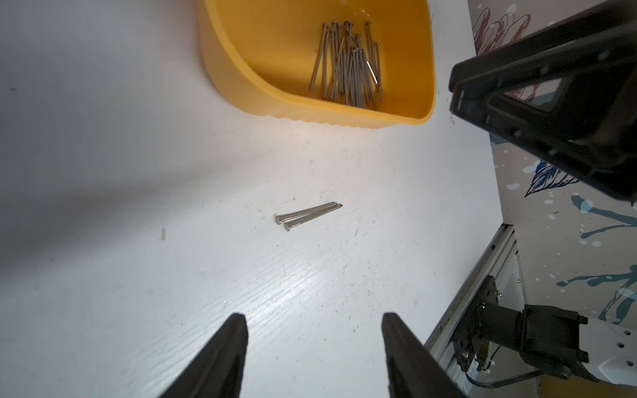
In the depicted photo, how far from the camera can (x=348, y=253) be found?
260 millimetres

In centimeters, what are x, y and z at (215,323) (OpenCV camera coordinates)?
(-7.8, 8.8, 17.4)

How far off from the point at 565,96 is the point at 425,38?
0.216m

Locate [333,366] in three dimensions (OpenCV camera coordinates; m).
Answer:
(0.016, 0.164, 0.242)

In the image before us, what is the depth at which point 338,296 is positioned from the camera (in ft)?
0.817

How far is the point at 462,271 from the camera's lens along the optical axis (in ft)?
1.441

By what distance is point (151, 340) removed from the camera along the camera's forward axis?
0.150 meters

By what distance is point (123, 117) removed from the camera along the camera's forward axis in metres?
0.144

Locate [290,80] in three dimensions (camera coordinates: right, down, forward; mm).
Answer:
(-27, -107, 216)

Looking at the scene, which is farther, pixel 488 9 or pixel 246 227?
pixel 488 9

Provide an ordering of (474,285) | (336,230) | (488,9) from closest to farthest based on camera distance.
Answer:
(336,230) < (474,285) < (488,9)

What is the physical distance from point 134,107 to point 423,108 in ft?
0.872

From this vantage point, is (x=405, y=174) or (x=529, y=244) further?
(x=529, y=244)

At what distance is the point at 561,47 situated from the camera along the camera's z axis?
8.6 cm

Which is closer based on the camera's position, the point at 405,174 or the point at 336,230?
the point at 336,230

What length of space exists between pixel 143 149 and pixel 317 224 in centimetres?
15.3

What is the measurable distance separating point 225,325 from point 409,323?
1.042ft

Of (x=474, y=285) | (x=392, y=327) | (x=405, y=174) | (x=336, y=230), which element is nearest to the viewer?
(x=392, y=327)

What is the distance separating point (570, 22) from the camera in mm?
102

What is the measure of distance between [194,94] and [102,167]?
7.4cm

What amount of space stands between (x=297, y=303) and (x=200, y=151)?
0.498 feet

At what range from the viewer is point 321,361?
9.16 inches

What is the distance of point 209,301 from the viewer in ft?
0.563
